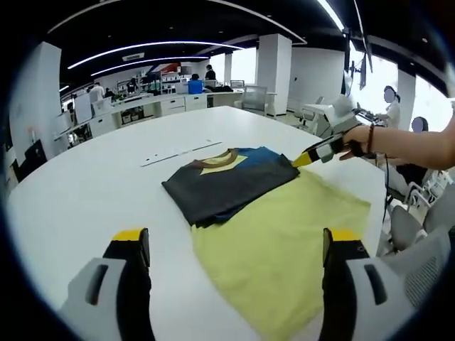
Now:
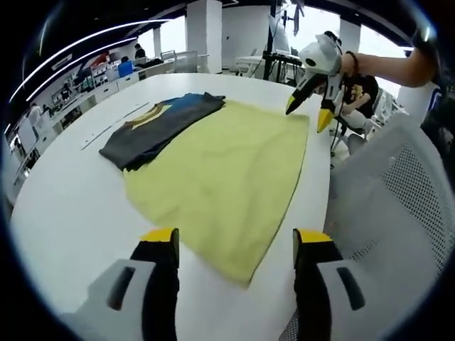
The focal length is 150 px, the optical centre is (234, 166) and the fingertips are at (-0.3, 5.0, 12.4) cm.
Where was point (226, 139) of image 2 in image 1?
[299, 222]
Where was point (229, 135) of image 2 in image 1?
[302, 217]
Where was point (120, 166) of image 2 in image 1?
[188, 219]
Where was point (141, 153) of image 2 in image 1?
[214, 214]
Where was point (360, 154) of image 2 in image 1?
[402, 259]
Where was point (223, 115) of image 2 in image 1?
[298, 188]
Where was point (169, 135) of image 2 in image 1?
[244, 199]
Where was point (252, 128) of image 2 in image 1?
[323, 213]
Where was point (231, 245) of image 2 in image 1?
[280, 325]
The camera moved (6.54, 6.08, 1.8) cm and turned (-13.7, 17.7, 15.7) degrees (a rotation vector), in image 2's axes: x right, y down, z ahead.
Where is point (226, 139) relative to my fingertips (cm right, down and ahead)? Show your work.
Match in image 1: (299, 222)
Lens distortion: too large to triangulate
Depth by eye: about 26.3 cm
Right of the camera = (x - centre x) * depth / focal length = (226 - 234) * 26.3 / 150 = -1.4 cm
Down from the camera = (y - centre y) * depth / focal length = (139 - 166) * 26.3 / 150 = -4.7 cm
Offset = (right, down, depth) - fingertips = (-1.4, -4.7, 26.3) - (-0.3, 5.0, 12.4) = (-1.1, -9.7, 13.9) cm
Would closing now pinch that exact spot? no
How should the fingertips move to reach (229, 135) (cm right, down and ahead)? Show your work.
Match in image 1: (302, 217)
Lens distortion: too large to triangulate
Depth by eye: about 27.3 cm
Right of the camera: about -0.8 cm
Down from the camera: about -5.8 cm
Offset = (right, down, depth) - fingertips = (-0.8, -5.8, 27.3) - (-0.3, 5.0, 12.4) = (-0.5, -10.8, 14.9) cm
Would closing now pinch that exact spot? no
